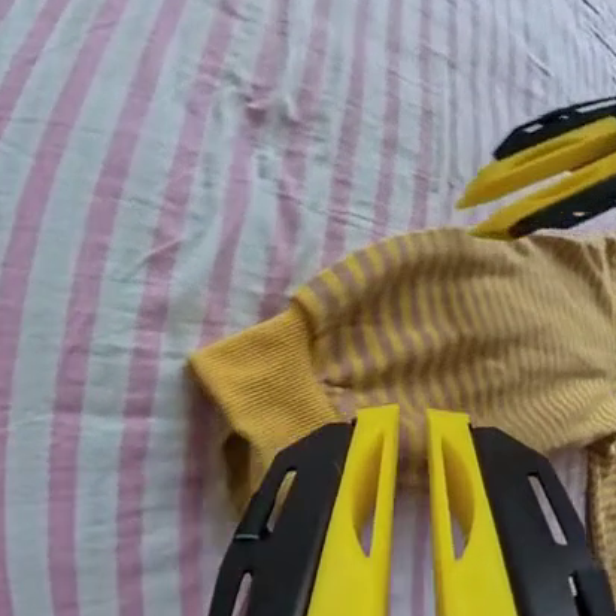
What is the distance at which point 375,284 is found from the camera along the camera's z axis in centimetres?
20.7

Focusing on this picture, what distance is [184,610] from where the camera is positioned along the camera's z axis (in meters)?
0.147

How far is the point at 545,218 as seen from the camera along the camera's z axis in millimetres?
178

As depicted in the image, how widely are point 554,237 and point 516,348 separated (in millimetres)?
120

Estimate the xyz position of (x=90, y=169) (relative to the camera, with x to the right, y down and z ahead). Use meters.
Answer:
(-0.087, -0.058, 0.157)

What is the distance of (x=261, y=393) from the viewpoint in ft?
0.575

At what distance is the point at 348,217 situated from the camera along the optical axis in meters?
0.218

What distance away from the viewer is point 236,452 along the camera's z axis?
0.173 m

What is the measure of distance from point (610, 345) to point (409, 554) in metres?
0.305

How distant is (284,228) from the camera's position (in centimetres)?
19.9

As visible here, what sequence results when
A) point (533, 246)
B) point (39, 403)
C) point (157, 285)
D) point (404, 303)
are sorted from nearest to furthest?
point (39, 403) < point (157, 285) < point (404, 303) < point (533, 246)

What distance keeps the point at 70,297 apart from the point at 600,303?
0.418 meters

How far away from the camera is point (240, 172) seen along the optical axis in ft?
0.631

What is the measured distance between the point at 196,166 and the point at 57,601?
18.3 centimetres

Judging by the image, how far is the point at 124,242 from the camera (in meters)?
0.161

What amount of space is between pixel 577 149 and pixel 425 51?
141 mm

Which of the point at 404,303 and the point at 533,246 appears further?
the point at 533,246

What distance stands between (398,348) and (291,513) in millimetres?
143

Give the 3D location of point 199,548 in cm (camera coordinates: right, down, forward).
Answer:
(-5.0, 9.7, 15.7)

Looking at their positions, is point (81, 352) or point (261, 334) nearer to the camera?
point (81, 352)

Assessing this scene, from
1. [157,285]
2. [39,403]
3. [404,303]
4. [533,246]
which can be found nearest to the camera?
[39,403]

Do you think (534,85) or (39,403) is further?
(534,85)

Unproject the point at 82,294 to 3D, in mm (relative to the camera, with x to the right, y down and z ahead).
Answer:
(-85, -9, 151)
